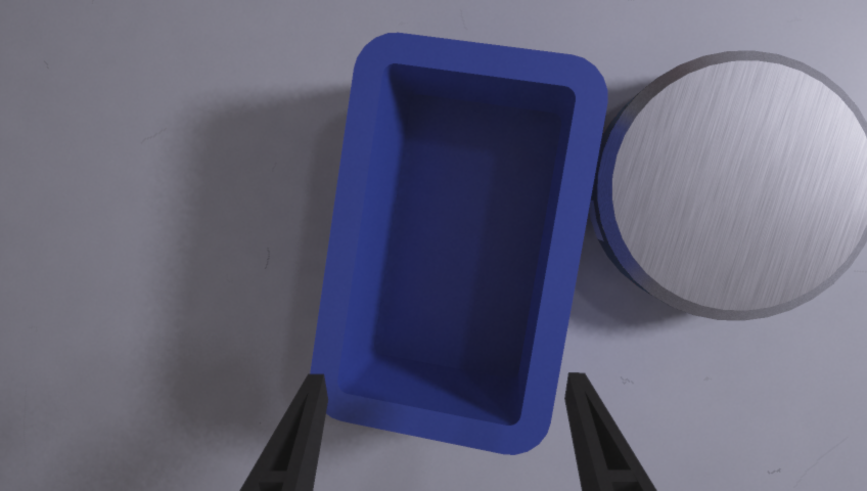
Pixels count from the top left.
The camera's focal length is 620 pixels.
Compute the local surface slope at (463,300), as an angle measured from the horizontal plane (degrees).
0 deg
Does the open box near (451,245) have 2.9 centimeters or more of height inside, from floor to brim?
yes
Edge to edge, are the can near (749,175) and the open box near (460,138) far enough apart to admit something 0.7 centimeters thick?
no
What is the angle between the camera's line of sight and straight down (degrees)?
8 deg
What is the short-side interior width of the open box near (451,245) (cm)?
5.6 centimeters
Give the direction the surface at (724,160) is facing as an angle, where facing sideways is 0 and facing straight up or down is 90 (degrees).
90 deg
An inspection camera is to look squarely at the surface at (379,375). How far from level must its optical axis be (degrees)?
0 deg
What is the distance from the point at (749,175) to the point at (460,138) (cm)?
9.6 centimeters
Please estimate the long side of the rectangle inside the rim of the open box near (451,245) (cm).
9.9 centimeters
